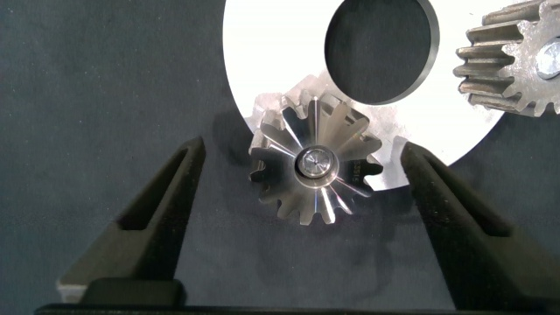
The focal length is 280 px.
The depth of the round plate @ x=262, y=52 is 12.6 cm.
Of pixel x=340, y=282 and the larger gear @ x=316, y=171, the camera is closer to the larger gear @ x=316, y=171.
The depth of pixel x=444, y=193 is 9.3 cm.
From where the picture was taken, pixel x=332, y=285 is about 17.9 cm away.
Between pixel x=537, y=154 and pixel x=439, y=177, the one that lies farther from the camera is pixel x=537, y=154.
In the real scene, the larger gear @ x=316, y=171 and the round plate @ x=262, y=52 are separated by 5.9 cm, point to point.
